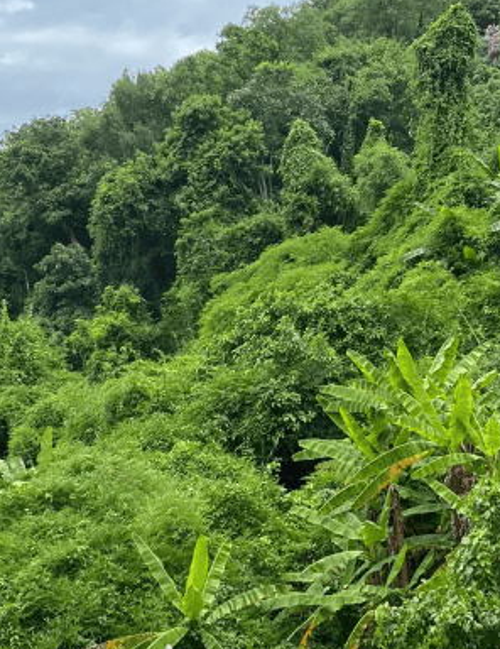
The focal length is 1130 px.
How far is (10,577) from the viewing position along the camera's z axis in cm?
1199

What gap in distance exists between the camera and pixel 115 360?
86.4ft

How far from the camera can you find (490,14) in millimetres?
46641

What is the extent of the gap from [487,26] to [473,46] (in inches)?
875

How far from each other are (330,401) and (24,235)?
31.2m

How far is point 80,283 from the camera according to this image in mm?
39121

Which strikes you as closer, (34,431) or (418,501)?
(418,501)

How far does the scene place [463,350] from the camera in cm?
1617

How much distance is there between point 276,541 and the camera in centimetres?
1229

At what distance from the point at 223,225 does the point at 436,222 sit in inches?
497

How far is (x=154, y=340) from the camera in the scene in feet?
98.4

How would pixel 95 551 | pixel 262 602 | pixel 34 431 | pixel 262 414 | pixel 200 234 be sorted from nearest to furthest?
1. pixel 262 602
2. pixel 95 551
3. pixel 262 414
4. pixel 34 431
5. pixel 200 234

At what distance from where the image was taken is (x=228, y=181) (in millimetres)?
33952

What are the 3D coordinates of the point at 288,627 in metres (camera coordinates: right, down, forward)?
(0.40, 3.15, 11.46)

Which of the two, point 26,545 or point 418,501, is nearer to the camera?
point 418,501

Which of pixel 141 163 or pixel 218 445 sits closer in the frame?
pixel 218 445

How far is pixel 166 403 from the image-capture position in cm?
1793

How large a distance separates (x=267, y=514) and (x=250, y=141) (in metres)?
22.8

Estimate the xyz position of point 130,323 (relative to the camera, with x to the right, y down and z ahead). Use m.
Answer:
(-3.11, 0.00, 29.48)

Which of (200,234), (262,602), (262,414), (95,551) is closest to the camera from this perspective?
(262,602)

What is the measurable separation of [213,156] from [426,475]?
25322 mm

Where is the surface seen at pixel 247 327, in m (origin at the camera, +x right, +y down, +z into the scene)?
(-0.04, 0.05, 16.81)

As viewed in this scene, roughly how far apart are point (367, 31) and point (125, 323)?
2499 centimetres
